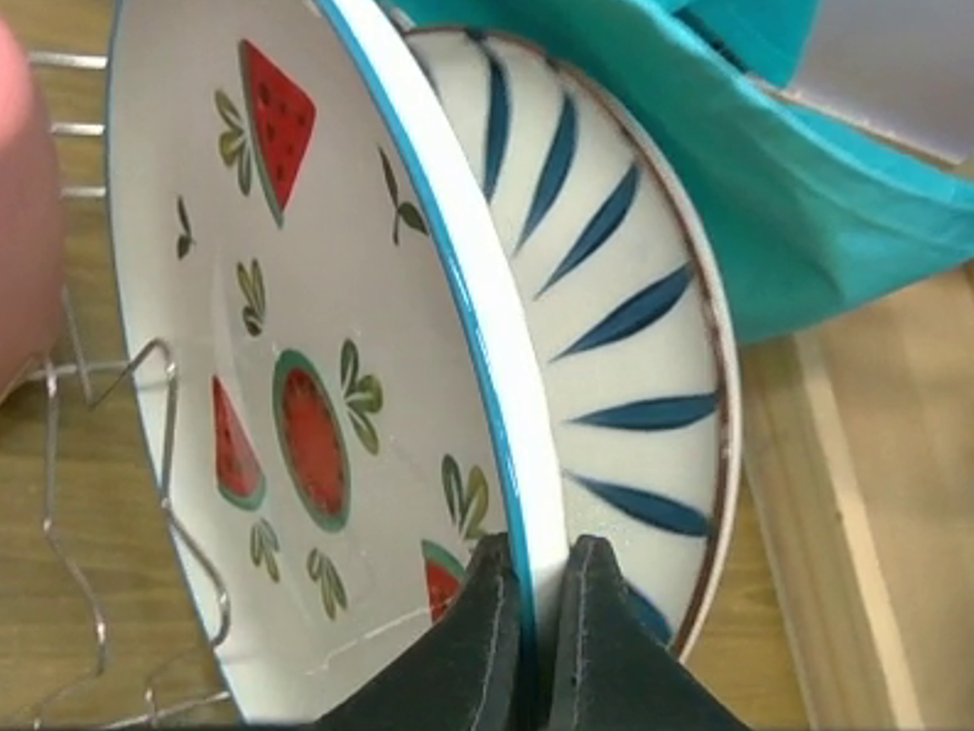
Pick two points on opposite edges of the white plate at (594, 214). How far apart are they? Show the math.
True span ≈ 13.4 cm
Edge pixels: (525, 42), (709, 602)
Apparent span = √((709 - 525)² + (602 - 42)²) = 589 px
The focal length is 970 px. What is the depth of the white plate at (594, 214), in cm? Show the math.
Depth = focal length × true span / apparent span = 970 × 13.4 / 589 = 22.1 cm
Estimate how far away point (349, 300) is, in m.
0.19
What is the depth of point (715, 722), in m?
0.08
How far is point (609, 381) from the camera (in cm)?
22.2
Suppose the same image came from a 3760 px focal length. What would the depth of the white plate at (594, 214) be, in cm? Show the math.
Depth = focal length × true span / apparent span = 3760 × 13.4 / 589 = 85.5 cm
